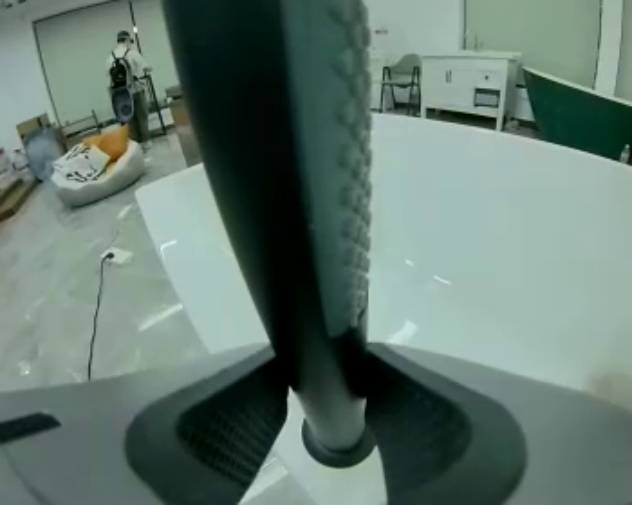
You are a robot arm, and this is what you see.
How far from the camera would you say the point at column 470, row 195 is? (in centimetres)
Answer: 60.1 centimetres
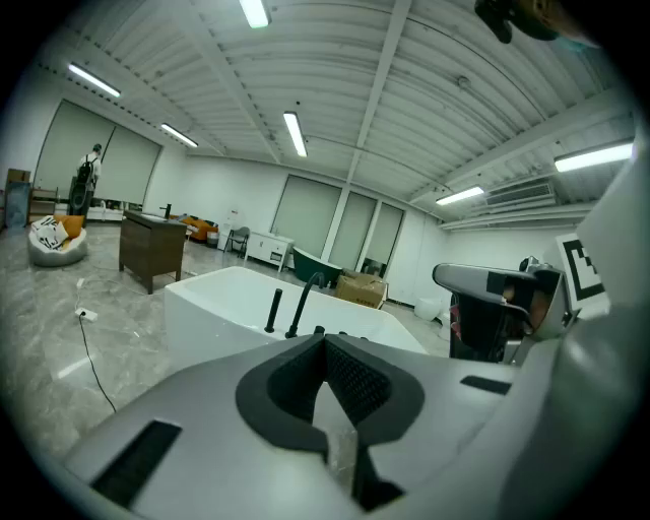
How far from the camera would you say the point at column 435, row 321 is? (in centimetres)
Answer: 324.9 centimetres
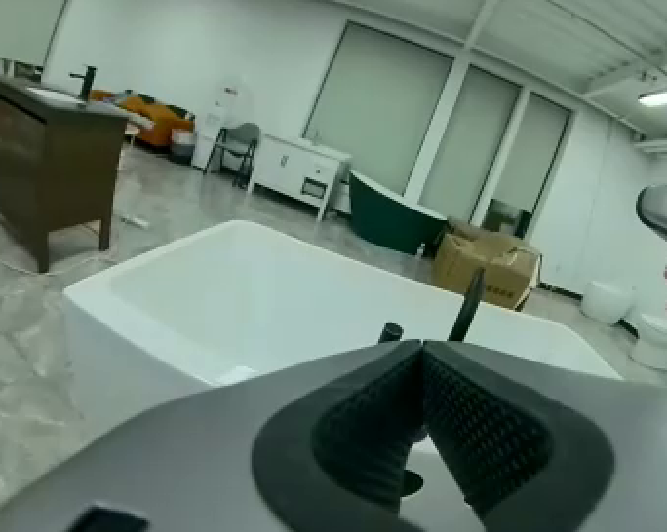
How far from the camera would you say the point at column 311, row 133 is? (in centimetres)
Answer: 379.2 centimetres
